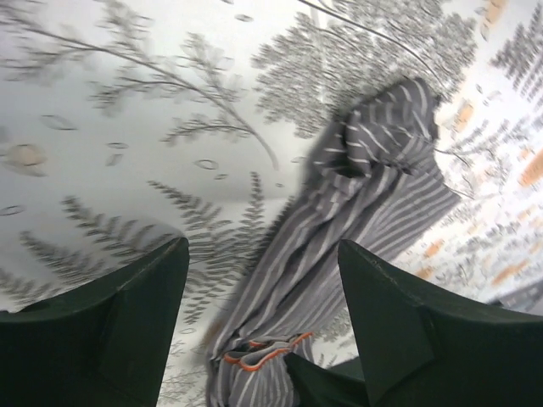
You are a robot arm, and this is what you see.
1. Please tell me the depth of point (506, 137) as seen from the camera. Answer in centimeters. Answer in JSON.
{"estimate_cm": 22.9}
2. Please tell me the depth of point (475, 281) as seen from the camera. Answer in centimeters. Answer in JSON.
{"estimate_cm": 39.9}
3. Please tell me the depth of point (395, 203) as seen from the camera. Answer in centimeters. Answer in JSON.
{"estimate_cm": 17.6}
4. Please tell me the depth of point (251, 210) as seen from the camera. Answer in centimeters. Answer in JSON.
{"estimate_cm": 15.9}
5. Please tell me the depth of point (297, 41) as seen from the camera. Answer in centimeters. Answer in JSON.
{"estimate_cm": 11.9}
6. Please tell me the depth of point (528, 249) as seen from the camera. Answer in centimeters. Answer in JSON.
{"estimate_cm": 42.4}
